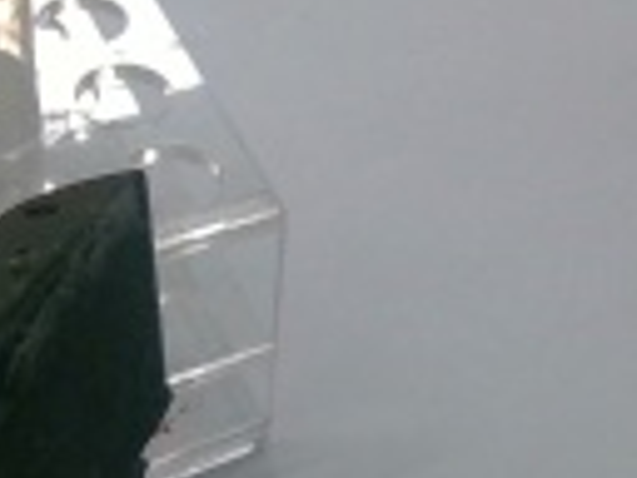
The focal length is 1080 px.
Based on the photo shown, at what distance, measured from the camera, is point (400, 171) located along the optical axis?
30.1cm

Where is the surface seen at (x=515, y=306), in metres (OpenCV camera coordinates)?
(0.050, 0.017, 0.270)

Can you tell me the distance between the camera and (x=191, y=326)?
0.20 m

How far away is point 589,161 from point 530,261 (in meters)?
0.05

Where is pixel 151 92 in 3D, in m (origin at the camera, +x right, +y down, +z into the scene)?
(-0.030, -0.027, 0.206)

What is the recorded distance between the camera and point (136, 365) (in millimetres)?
93

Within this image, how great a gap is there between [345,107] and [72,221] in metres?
0.23

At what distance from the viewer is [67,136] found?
19.6 centimetres

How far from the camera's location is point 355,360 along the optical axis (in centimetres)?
25.5

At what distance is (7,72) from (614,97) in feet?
0.69

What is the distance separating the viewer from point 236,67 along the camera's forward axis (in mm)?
327

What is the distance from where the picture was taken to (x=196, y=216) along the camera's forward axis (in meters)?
0.18

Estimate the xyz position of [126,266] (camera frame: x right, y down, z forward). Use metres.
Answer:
(-0.015, 0.002, 0.092)

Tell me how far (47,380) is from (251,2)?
285 mm

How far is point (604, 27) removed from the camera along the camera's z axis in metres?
0.36

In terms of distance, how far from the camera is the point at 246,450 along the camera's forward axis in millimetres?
235

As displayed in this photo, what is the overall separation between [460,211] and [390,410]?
6.9 centimetres
